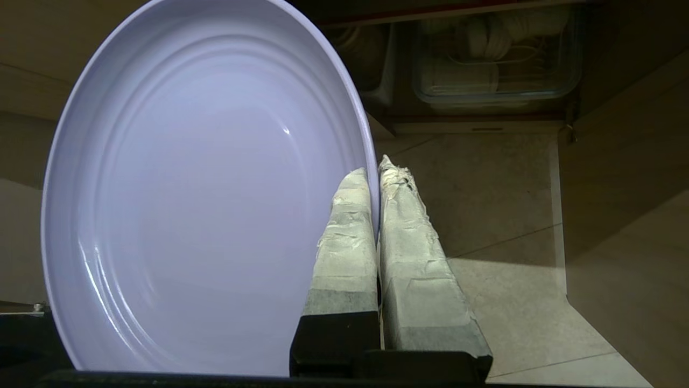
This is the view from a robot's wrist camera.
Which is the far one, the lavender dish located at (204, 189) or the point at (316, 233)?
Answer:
the lavender dish located at (204, 189)
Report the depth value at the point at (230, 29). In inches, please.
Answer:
approx. 6.6 in
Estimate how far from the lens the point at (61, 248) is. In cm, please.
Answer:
approx. 18.7 cm
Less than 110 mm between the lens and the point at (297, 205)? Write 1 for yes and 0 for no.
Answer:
0
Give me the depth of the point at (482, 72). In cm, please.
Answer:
approx. 68.0 cm
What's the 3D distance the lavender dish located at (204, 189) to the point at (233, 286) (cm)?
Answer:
approx. 5.2 cm
